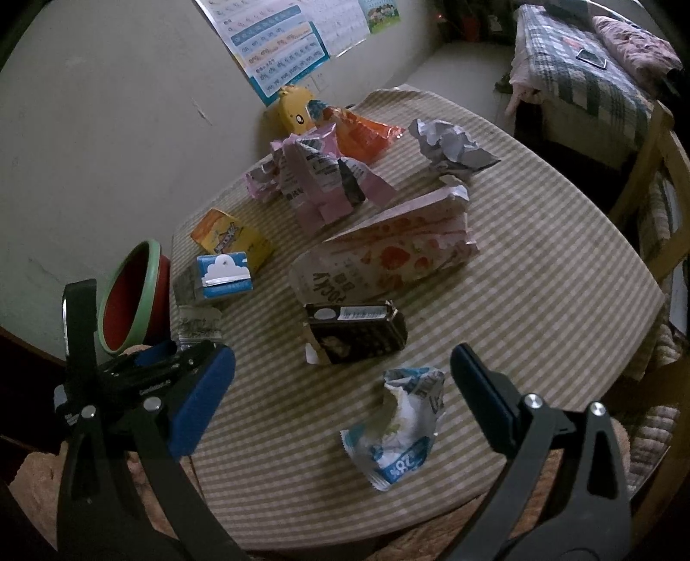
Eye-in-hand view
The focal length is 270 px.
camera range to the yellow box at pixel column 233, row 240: 28.9 centimetres
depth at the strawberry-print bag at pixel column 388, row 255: 21.0 centimetres
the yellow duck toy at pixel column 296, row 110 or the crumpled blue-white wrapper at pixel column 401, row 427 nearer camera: the crumpled blue-white wrapper
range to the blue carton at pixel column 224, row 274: 20.6 centimetres
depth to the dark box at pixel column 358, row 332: 18.6 centimetres
